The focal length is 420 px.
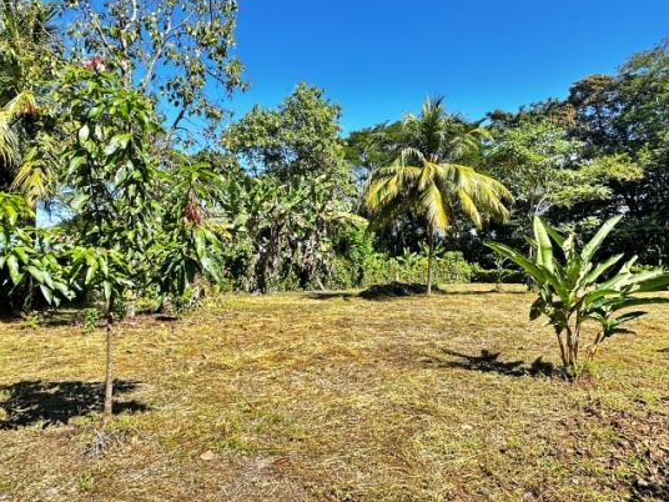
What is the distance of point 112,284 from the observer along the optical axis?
8.65 feet

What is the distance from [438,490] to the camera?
224 cm

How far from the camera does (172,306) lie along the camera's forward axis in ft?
25.7

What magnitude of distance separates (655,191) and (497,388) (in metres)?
23.3

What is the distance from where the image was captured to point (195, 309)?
8.41m

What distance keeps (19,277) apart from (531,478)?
295cm

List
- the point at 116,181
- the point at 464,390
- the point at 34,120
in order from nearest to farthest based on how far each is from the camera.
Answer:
the point at 116,181
the point at 464,390
the point at 34,120

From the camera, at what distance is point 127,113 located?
2.56 m

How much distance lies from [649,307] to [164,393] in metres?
9.33

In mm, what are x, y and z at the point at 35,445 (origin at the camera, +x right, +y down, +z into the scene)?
(-2042, 1329, 2806)

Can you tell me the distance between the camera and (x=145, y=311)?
836cm

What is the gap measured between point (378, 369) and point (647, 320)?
535 cm

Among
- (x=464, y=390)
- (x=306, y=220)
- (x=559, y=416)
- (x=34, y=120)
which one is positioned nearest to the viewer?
(x=559, y=416)

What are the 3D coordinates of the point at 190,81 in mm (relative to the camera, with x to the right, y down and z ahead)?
(-2882, -3355, 8652)

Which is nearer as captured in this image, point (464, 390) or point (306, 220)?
point (464, 390)

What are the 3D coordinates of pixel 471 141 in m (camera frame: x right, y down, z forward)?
(3.78, -3.00, 11.98)

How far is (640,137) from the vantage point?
2205cm

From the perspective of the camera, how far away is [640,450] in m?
2.57

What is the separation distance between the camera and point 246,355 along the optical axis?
5.22m

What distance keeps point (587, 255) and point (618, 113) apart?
2488 cm

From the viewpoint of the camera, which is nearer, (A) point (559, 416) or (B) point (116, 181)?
(B) point (116, 181)

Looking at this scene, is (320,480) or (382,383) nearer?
(320,480)

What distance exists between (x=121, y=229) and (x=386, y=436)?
7.58 feet
